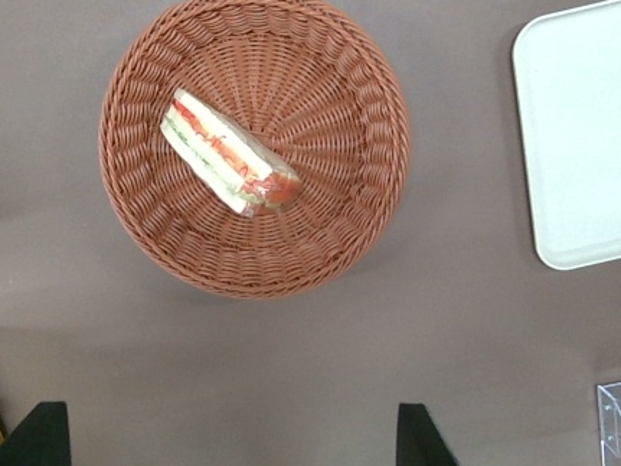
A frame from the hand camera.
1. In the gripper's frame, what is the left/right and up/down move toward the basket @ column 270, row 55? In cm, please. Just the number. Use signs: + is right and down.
[0.6, -15.8]
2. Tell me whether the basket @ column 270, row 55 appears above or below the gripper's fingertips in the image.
above
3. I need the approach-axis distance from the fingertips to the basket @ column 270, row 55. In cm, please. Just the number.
40.9
